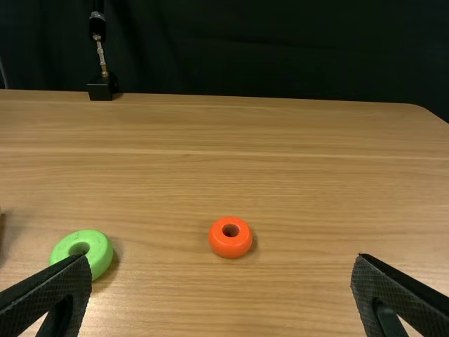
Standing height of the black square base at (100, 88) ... 1.4 inches.
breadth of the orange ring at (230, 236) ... 1.7 inches.
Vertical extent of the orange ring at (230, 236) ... 0.9 inches.
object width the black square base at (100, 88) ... 2.3 inches.
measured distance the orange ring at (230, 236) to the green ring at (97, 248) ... 4.9 inches.
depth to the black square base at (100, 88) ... 21.6 inches.
